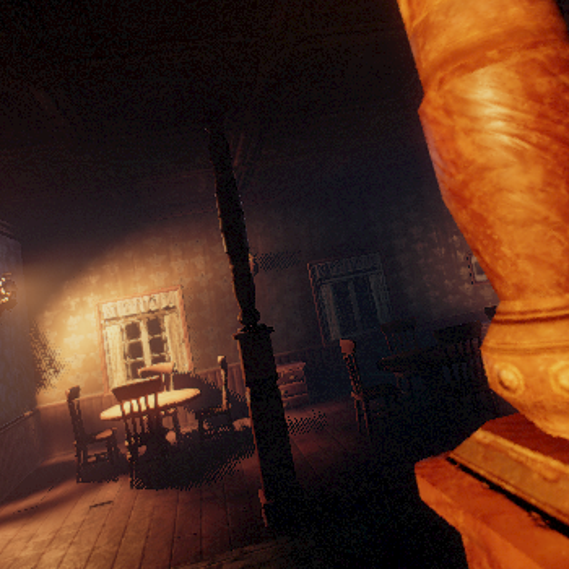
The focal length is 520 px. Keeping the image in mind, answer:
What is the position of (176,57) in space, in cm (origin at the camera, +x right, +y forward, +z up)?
(-88, 400, 185)

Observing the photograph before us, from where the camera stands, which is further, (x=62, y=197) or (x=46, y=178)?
(x=62, y=197)

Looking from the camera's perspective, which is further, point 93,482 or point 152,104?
point 93,482

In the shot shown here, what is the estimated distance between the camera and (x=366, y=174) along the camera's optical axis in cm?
1028

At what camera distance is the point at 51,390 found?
9.43 m

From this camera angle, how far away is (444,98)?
2.05ft

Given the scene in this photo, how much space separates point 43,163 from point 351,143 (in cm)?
430

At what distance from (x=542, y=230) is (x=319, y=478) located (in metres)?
5.58

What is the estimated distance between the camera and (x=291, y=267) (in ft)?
33.4

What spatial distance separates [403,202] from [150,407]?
632 cm

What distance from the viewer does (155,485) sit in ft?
22.0

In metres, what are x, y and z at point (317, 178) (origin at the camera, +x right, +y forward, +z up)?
(0.63, 9.71, 2.06)

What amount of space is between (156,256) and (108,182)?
8.63ft

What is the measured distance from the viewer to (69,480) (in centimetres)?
773

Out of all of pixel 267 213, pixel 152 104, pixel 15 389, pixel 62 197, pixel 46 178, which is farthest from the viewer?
pixel 267 213

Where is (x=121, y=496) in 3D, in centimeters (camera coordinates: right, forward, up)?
(-191, 655, -241)

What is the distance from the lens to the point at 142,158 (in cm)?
649

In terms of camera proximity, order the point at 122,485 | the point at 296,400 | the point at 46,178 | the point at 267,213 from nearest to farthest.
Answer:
the point at 46,178
the point at 122,485
the point at 296,400
the point at 267,213

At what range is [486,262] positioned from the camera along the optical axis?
0.66 metres

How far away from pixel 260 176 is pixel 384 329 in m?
3.21

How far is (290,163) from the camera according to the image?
818 cm

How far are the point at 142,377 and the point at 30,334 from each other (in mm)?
2339

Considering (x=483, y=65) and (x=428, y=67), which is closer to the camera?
(x=483, y=65)
